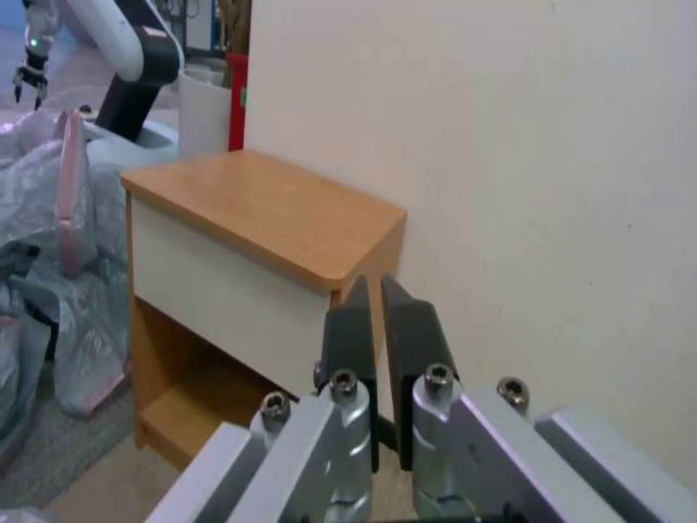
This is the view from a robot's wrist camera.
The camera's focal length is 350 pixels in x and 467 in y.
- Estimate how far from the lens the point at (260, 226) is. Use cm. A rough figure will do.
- It's 53 cm away.
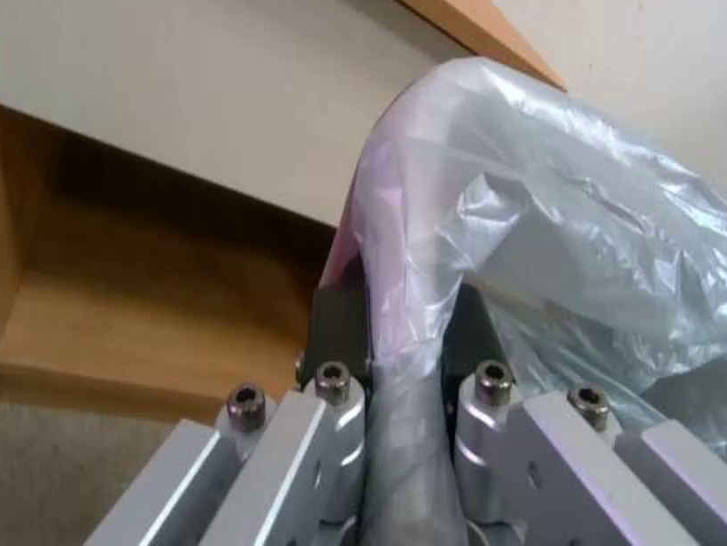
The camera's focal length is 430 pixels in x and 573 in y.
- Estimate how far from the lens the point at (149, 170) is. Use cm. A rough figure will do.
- It's 63 cm away.
